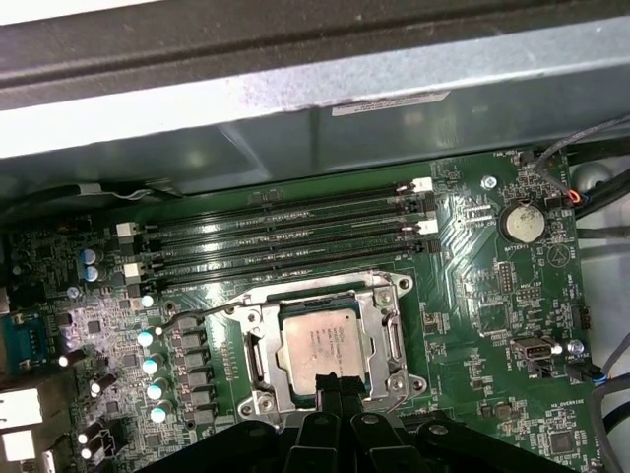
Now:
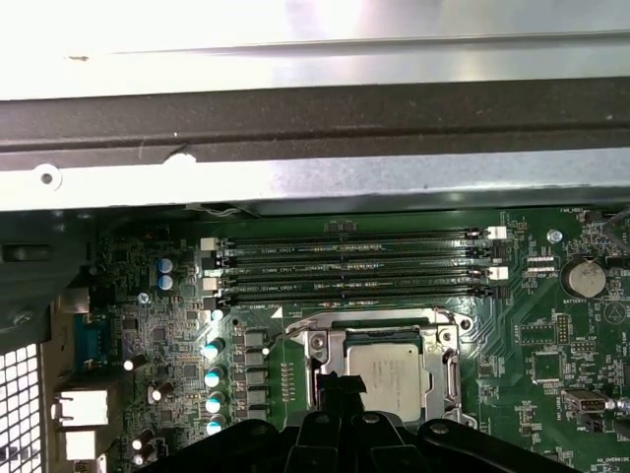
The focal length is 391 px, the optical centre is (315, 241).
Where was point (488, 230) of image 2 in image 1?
[414, 183]
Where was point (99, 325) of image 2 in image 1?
[32, 324]
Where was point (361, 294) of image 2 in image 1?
[293, 264]
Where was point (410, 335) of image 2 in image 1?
[347, 300]
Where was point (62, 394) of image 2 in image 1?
out of view
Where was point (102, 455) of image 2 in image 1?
[47, 453]
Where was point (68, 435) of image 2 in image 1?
[5, 436]
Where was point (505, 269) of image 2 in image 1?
[434, 222]
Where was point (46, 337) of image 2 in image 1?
out of view
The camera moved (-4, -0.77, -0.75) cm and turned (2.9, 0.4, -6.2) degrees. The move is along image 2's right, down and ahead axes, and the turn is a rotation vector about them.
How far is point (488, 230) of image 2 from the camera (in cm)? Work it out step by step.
Match in image 1: (414, 183)
Lens distortion: small
Corrected for the turn = (414, 183) rotated by (-2.9, -0.4, 6.2) degrees = (415, 214)
Shift in x = 415 − 488 = -73 px
Pixels from centre = 415 − 315 = 100 px
Depth = (focal length × move right − pixels from centre × move ahead) ÷ shift = (391 × (-4) − 100 × (-0.75)) ÷ (-73) = (-1564 − (-75)) ÷ (-73) = -1489 ÷ (-73) = 20.4 cm
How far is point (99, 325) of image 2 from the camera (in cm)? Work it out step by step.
Match in image 1: (32, 324)
Lens distortion: small
Corrected for the turn = (32, 324) rotated by (-2.9, -0.4, 6.2) degrees = (16, 314)
Shift in x = 16 − 99 = -83 px
Pixels from centre = 16 − 315 = -299 px
Depth = (focal length × move right − pixels from centre × move ahead) ÷ shift = (391 × (-4) − (-299) × (-0.75)) ÷ (-83) = (-1564 − 224.25) ÷ (-83) = -1788.25 ÷ (-83) = 21.5 cm
